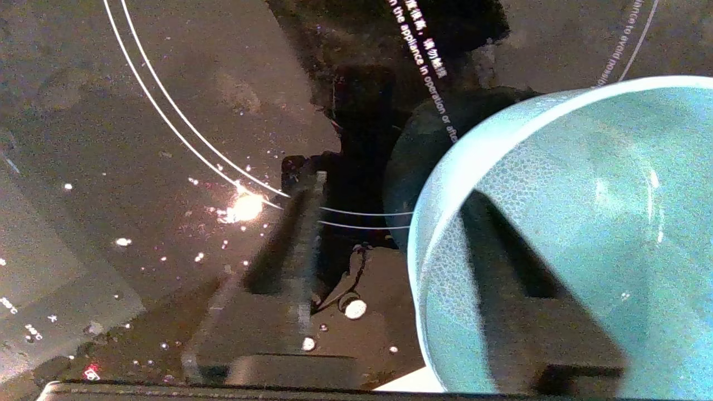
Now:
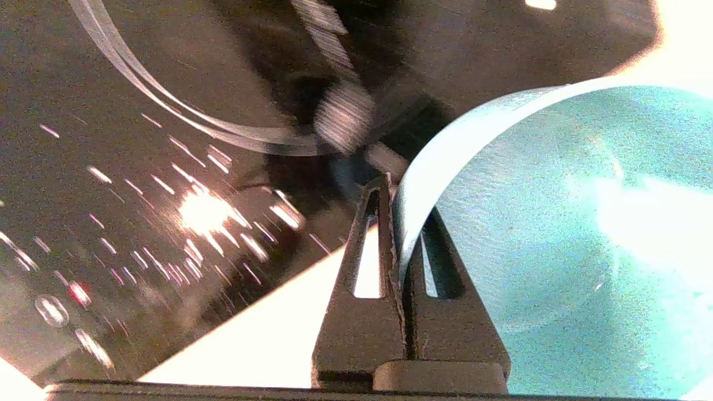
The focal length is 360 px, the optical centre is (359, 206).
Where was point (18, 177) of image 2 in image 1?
[25, 234]
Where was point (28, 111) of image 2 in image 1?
[39, 155]
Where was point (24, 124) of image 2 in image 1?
[33, 171]
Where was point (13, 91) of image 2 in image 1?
[22, 129]
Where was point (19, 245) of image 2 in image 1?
[22, 315]
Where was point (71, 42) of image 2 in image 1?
[96, 69]
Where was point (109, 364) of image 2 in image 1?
out of view
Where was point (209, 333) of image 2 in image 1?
out of view
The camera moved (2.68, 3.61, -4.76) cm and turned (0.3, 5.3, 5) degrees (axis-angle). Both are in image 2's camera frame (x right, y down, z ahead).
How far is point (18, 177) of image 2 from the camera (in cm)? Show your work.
Match in image 1: (25, 234)
Lens distortion: too large to triangulate
Depth by eye ≈ 16.5 cm
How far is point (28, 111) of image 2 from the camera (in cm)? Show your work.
Match in image 1: (39, 155)
Lens distortion: too large to triangulate
Depth by eye ≈ 15.8 cm
